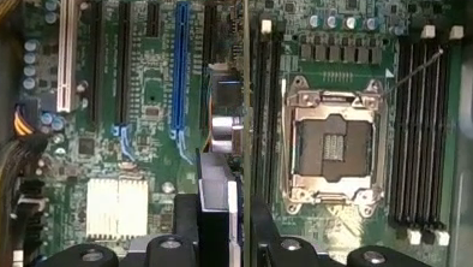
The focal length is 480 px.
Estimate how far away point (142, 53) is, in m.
0.345
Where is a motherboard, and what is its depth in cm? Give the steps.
Position in the image: (301, 61)
Edge pixels: (22, 81), (456, 96)
Apparent size = sqrt((456 - 22)**2 + (96 - 81)**2) = 434 px
Actual size ~ 31.6 cm
Distance from the camera = focal length * actual size / apparent size = 480 * 31.6 / 434 = 34.9 cm
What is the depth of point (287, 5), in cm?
34.3
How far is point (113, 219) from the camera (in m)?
0.345
